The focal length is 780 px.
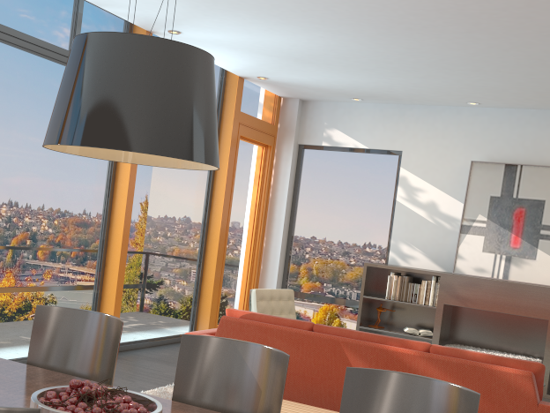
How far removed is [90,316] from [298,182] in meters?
7.12

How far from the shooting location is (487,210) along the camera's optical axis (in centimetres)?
915

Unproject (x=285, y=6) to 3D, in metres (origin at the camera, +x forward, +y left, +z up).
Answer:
(6.17, -0.07, 1.54)

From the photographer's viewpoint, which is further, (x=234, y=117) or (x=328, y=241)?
(x=328, y=241)

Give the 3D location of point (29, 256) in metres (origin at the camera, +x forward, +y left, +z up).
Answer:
(6.51, 2.08, -0.42)

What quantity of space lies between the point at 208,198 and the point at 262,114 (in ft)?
5.11

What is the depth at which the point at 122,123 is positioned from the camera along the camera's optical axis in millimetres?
2232

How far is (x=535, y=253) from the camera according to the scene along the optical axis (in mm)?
8833

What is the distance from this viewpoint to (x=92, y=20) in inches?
276

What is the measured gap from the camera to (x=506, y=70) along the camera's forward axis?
24.5ft

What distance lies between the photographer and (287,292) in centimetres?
795

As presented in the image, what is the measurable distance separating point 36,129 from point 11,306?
1494mm

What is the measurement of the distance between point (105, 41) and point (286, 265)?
8.24 m

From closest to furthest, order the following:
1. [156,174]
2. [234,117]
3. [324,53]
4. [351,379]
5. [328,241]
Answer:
[351,379], [324,53], [156,174], [234,117], [328,241]

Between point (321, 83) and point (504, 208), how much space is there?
253 cm

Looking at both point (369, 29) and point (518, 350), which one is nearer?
point (369, 29)

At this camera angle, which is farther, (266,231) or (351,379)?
(266,231)

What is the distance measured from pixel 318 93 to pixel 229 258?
2310 millimetres

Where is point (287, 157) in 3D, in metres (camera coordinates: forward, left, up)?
(10.33, -0.16, 0.64)

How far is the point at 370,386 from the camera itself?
9.36 feet

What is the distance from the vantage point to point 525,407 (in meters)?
4.47

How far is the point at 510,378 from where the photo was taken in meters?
4.49

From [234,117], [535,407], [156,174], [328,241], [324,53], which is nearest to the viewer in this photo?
[535,407]
